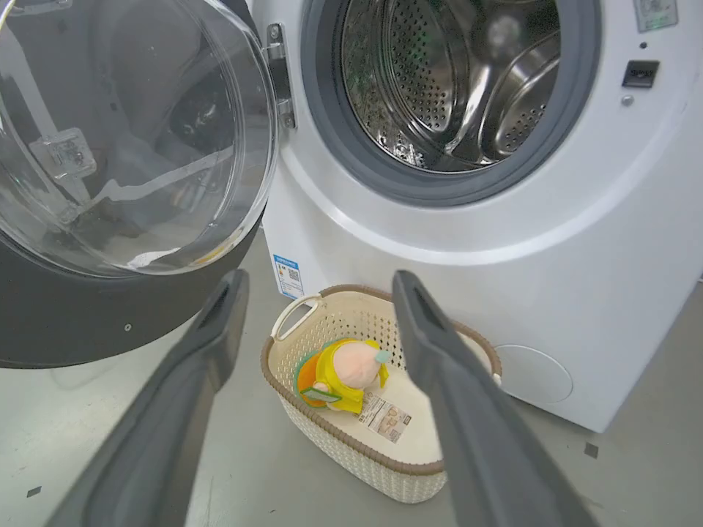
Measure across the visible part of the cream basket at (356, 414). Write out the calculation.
Real size ≈ 30.4 cm
Endpoints: (311, 296), (387, 496)
Size in pixels = √((387 − 311)² + (496 − 296)²) = 214 px
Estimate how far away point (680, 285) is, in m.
0.33
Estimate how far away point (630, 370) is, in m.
0.41
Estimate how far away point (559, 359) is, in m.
0.46
